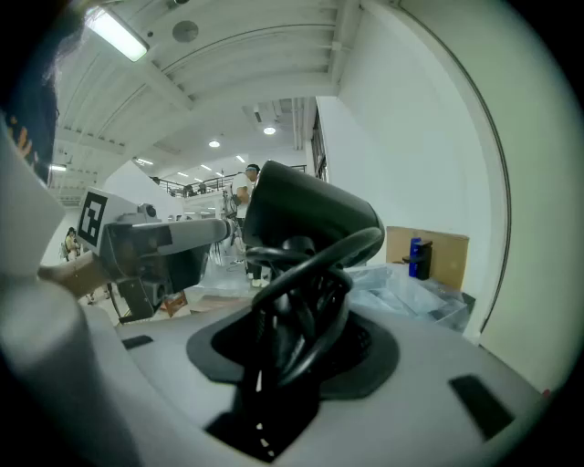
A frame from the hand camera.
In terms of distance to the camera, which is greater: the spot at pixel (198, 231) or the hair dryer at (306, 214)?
the spot at pixel (198, 231)
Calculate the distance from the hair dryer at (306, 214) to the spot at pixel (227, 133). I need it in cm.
about 710.3 centimeters
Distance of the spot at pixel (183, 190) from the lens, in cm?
about 599.5 centimeters
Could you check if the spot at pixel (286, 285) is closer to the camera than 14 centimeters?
yes
